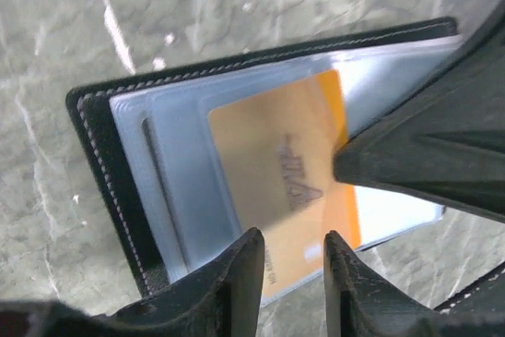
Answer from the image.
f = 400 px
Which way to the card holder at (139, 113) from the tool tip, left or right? Left.
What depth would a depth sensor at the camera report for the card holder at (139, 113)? 0.128 meters.
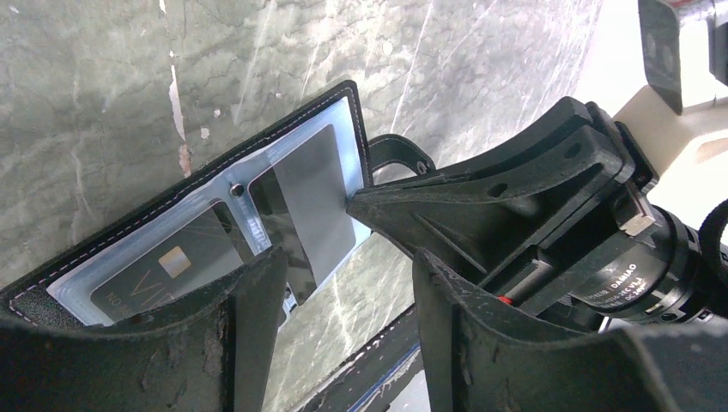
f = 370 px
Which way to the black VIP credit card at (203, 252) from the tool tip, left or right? Left.
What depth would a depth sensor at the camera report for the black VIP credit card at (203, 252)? 0.144 meters.
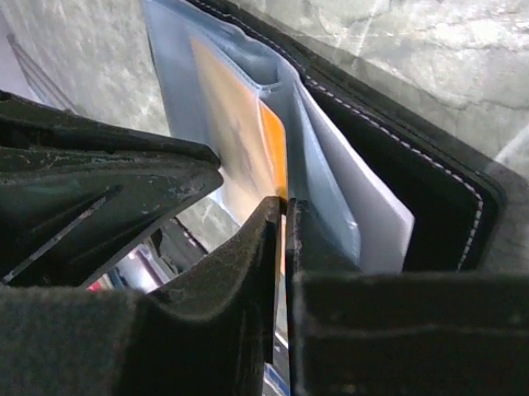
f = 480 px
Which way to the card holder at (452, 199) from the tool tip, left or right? Right.
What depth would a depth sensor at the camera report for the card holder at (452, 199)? 0.102 meters.
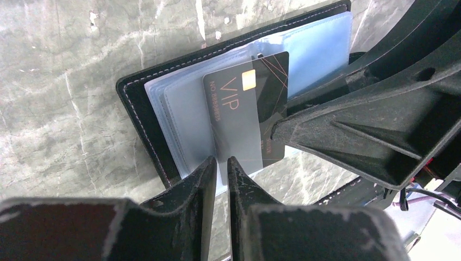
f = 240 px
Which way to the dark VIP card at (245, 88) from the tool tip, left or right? Right.
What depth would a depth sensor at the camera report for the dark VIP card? 0.132 meters.
